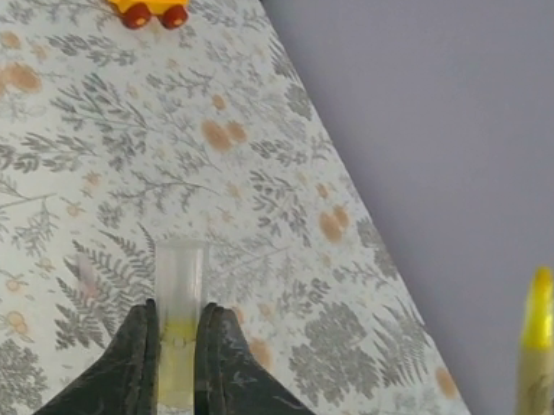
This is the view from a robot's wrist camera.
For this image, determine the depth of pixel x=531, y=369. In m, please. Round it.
0.21 m
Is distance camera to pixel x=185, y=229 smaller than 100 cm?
yes
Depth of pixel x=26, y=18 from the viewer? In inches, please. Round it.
21 in
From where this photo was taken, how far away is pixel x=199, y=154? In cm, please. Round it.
63 cm
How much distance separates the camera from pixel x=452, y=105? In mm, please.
807 mm
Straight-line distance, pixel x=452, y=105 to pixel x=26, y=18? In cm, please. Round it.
52 cm
